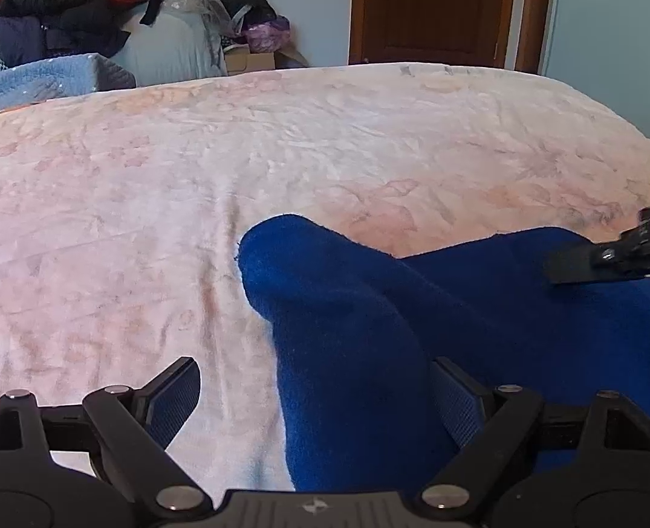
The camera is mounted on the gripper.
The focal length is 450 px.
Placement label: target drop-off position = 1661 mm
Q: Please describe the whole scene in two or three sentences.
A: A blue piece of fabric lies on a broad surface covered with a pale pink, patterned cloth, and the black jaws of a gripper are visible along the bottom edge. Another dark mechanical part reaches in from the right and touches or overlaps the blue fabric. In the background there are a brown door, a pale wall and a pile of assorted items, including what appears to be a cardboard box.
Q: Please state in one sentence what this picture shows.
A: The picture shows a black gripper at a blue cloth lying on a pale pink patterned cover, with part of a room visible behind it.
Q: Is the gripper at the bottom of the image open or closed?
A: The gripper is open.
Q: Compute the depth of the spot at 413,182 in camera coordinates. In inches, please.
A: 14.4 inches
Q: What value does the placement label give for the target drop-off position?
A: 1661 mm
